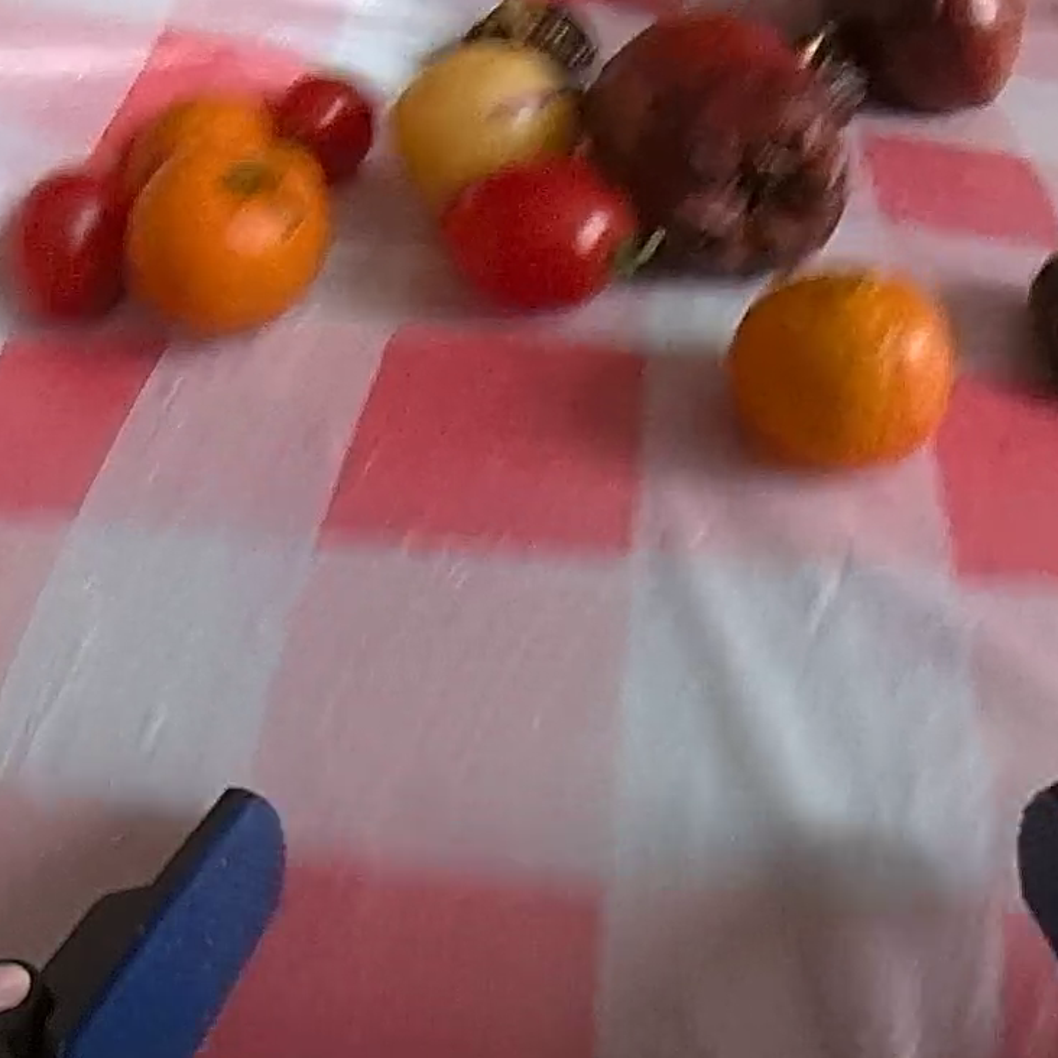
the red tomato seen at (x=532, y=231) - width	4 cm
the red tomato seen at (x=532, y=231) depth from viewpoint	17 cm
distance camera to the smaller tomato seen at (x=67, y=237)	17 cm
